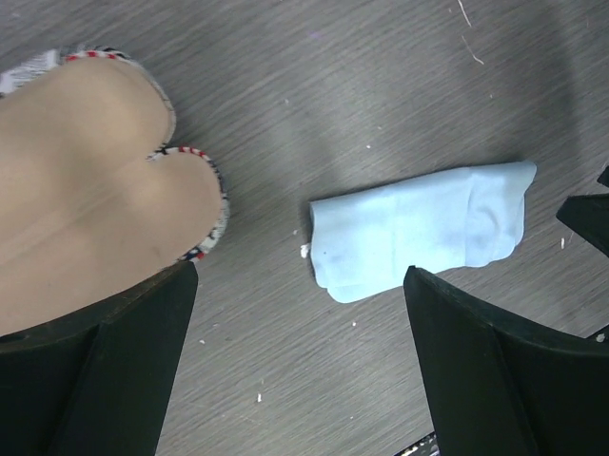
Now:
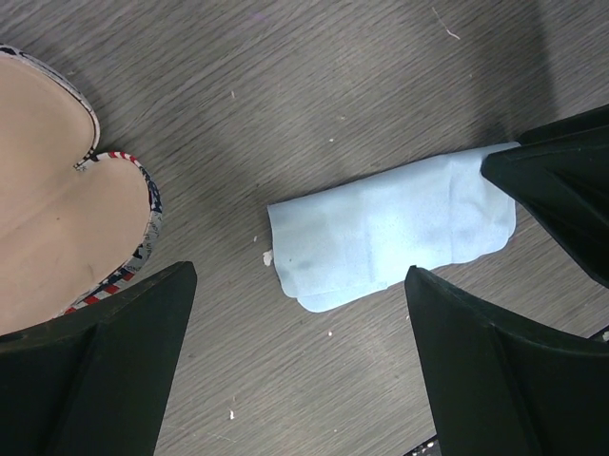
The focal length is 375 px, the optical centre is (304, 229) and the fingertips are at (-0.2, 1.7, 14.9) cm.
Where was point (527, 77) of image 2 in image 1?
[539, 100]
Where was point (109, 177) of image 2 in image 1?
[178, 169]
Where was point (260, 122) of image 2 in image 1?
[308, 127]
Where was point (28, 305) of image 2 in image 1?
[94, 283]
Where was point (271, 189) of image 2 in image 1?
[313, 187]
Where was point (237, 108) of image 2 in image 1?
[289, 114]
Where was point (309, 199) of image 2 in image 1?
[345, 199]
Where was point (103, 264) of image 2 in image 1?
[170, 246]
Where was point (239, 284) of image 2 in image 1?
[277, 273]
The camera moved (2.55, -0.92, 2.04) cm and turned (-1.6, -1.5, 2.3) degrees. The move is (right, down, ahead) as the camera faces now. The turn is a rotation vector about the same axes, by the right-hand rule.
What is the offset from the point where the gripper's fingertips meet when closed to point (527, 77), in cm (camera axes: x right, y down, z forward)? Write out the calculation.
Match in image 1: (539, 100)
Lens distortion: small
Without the rotation = (539, 100) rotated by (1.6, 1.5, -2.3) degrees = (550, 76)
Shift in x = 550 − 527 = 23 px
Pixels from centre = 550 − 304 = 246 px
Depth = (focal length × move right − pixels from centre × move ahead) / shift = (375 × 2.55 − 246 × 2.04) / 23 = (956.25 − 501.84) / 23 = 454.41 / 23 = 19.8 cm
Right of the camera ≈ 12.0 cm
Down from the camera ≈ -8.1 cm
Offset = (right, down, depth) − fingertips = (12.0, -8.1, 19.8) − (-0.2, 1.7, 14.9) = (12.2, -9.8, 4.9) cm
Would closing now pinch that exact spot? no
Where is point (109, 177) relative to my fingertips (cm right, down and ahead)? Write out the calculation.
Match in image 1: (178, 169)
Lens distortion: small
Without the rotation = (178, 169) rotated by (1.6, 1.5, -2.3) degrees = (186, 164)
Shift in x = 186 − 109 = 77 px
Pixels from centre = 186 − 304 = -118 px
Depth = (focal length × move right − pixels from centre × move ahead) / shift = (375 × 2.55 − (-118) × 2.04) / 77 = (956.25 − (-240.72)) / 77 = 1196.97 / 77 = 15.5 cm
Right of the camera = (x − centre x) × depth / focal length = (109 − 304) × 15.5 / 375 = -8.1 cm
Down from the camera = (y − centre y) × depth / focal length = (177 − 229) × 15.5 / 375 = -2.1 cm
Offset = (right, down, depth) − fingertips = (-8.1, -2.1, 15.5) − (-0.2, 1.7, 14.9) = (-7.9, -3.8, 0.6) cm
Would closing now pinch that exact spot? no
